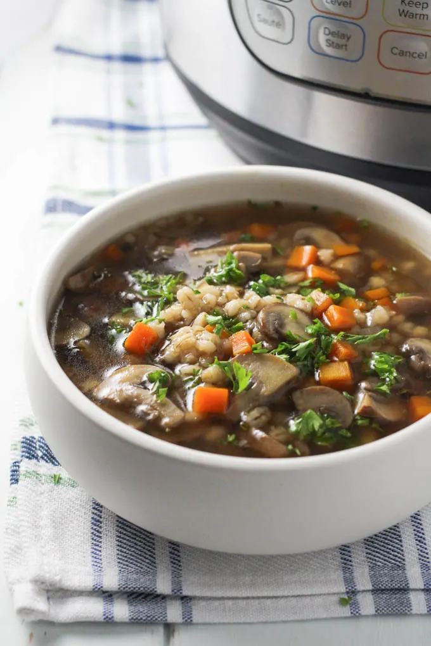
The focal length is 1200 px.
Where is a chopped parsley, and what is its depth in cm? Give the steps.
Position in the image: (318, 428)
Opposite edges: (289, 422), (351, 435)
Apparent size = √((351 − 289)² + (435 − 422)²) = 63 px
True size ≈ 2.5 cm
Depth = focal length × true size / apparent size = 1200 × 2.5 / 63 = 47.6 cm
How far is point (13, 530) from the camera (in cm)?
49.1
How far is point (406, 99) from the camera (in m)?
0.549
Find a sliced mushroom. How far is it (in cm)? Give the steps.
Position in the image: (137, 395)
Opposite edges: (104, 379), (183, 420)
Apparent size = √((183 − 104)² + (420 − 379)²) = 89 px
True size ≈ 3.5 cm
Depth = focal length × true size / apparent size = 1200 × 3.5 / 89 = 47.2 cm
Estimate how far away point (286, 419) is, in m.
0.474
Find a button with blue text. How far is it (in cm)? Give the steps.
Position in the image: (336, 38)
Opposite edges: (308, 28), (364, 49)
Apparent size = √((364 − 308)² + (49 − 28)²) = 60 px
True size ≈ 2.7 cm
Depth = focal length × true size / apparent size = 1200 × 2.7 / 60 = 54.0 cm
